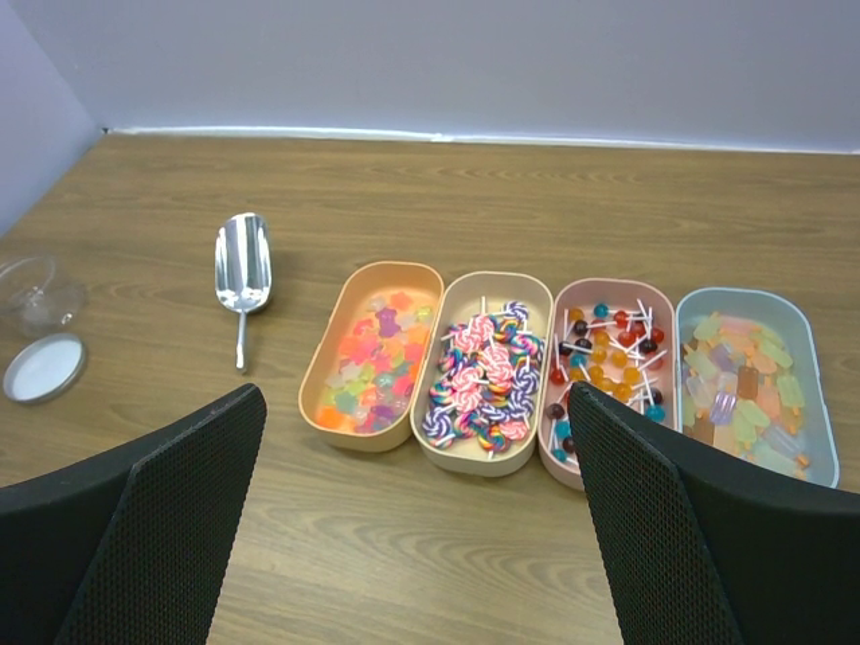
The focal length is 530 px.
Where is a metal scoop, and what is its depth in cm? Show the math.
Position in the image: (243, 262)
Edges: (217, 292), (269, 292)
Apparent size = 269 − 217 = 52 px
Actual size ≈ 5.5 cm
Distance from the camera = focal length × actual size / apparent size = 530 × 5.5 / 52 = 56.1 cm
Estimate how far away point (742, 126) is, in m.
0.621
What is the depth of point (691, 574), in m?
0.077
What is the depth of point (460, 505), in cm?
42.1
